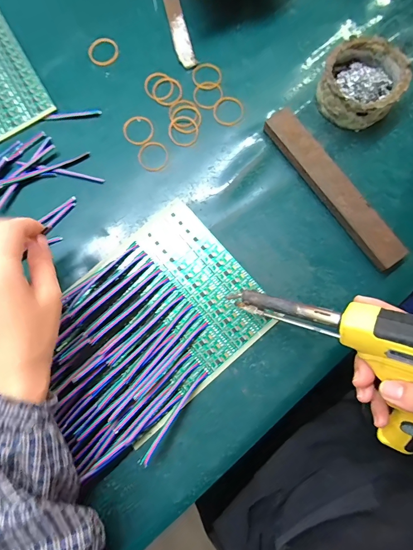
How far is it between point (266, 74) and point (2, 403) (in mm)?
414

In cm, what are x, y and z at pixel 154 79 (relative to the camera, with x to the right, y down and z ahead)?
(-5.9, -22.4, 38.7)

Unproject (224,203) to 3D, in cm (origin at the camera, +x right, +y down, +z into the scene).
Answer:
(1.9, -7.7, 35.8)

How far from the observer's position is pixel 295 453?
1.303ft

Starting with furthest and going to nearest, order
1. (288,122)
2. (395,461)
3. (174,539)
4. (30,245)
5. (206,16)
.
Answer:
1. (174,539)
2. (206,16)
3. (288,122)
4. (395,461)
5. (30,245)

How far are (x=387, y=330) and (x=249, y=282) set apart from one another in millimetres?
141

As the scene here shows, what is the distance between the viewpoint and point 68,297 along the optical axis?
1.083 feet

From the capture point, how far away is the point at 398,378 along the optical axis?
0.241 meters

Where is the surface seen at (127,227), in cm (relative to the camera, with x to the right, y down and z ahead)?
(-8.4, -5.0, 35.4)

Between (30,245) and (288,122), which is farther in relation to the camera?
(288,122)

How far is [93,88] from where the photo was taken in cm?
38.5

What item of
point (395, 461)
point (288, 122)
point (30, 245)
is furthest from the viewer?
point (288, 122)

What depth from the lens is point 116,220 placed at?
0.358 metres

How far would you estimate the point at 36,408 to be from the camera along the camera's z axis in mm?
246

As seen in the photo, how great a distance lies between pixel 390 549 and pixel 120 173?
39.7 centimetres

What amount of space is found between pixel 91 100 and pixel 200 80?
0.411 feet

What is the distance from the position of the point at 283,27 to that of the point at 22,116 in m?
0.322

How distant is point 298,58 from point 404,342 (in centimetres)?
34.4

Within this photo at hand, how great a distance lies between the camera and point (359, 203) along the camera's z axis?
0.337 meters

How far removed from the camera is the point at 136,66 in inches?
15.39

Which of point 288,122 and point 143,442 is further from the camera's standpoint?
point 288,122

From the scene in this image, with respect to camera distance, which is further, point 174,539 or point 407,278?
point 174,539

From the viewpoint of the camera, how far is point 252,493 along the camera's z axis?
15.29 inches
